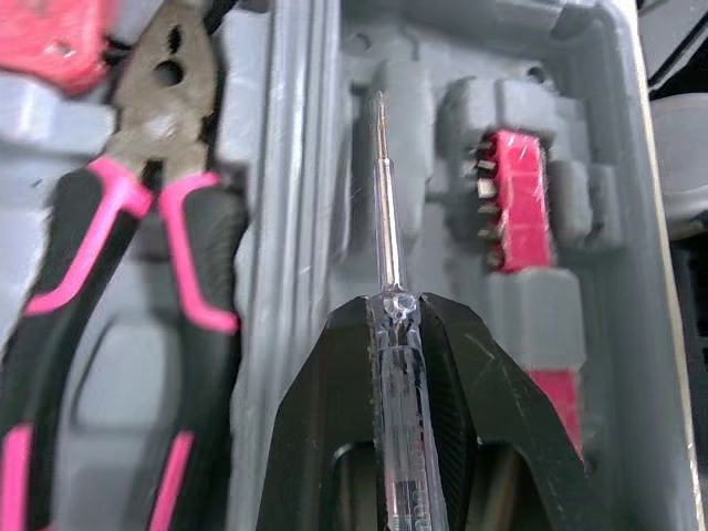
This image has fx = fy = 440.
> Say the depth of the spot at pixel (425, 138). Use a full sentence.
The camera sees the spot at pixel (425, 138) at a depth of 136 millimeters.
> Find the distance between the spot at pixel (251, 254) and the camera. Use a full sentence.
In this image, the depth of the spot at pixel (251, 254) is roughly 116 millimeters.
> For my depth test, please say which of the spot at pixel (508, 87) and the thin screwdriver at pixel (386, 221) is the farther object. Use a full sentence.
For the spot at pixel (508, 87) versus the thin screwdriver at pixel (386, 221), the deeper object is the spot at pixel (508, 87).
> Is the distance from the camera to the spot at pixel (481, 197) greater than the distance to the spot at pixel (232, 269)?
Yes.
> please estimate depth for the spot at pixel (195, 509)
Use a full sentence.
The camera's distance to the spot at pixel (195, 509) comes out to 99 millimeters.
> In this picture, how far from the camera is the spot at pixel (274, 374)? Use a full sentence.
The distance from the camera to the spot at pixel (274, 374) is 111 millimeters.
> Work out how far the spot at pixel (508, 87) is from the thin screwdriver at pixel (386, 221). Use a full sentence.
The estimated distance from the thin screwdriver at pixel (386, 221) to the spot at pixel (508, 87) is 72 millimeters.
